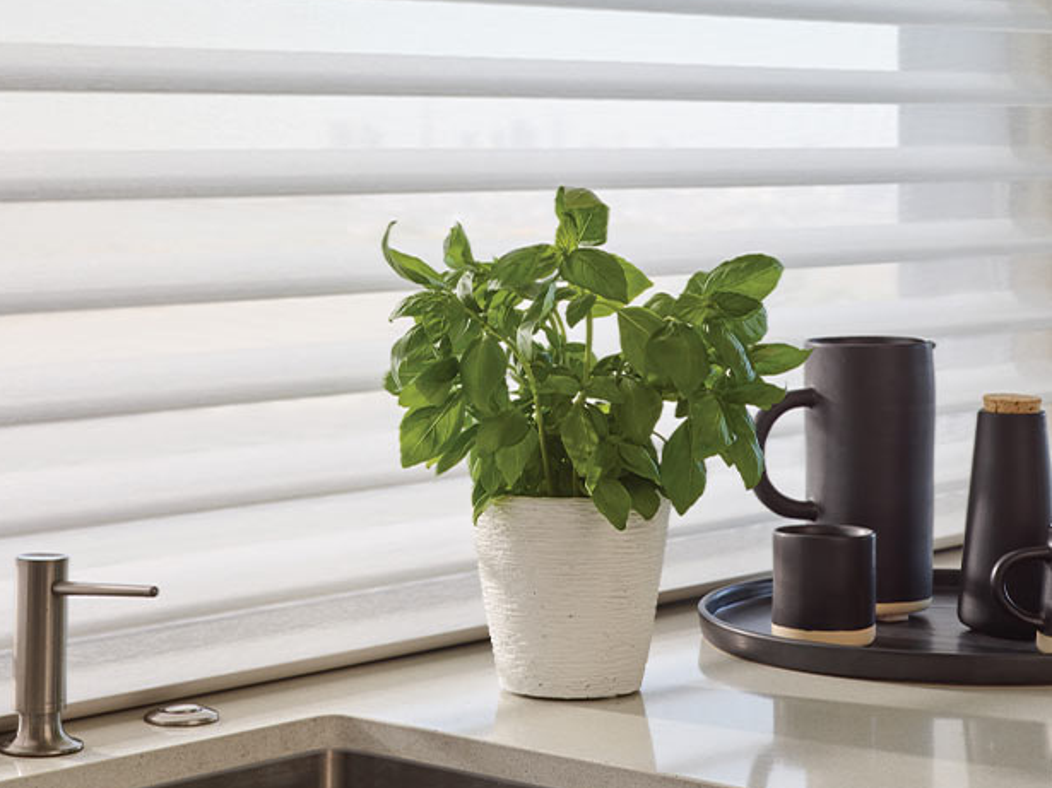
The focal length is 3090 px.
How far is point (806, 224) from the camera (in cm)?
245.4
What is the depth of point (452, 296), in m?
2.01
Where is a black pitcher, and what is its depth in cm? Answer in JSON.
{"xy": [871, 453], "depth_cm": 222.4}
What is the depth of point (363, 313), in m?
2.15
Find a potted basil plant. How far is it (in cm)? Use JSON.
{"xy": [579, 428], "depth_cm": 198.8}
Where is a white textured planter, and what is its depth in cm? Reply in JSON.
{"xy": [568, 595], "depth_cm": 200.6}
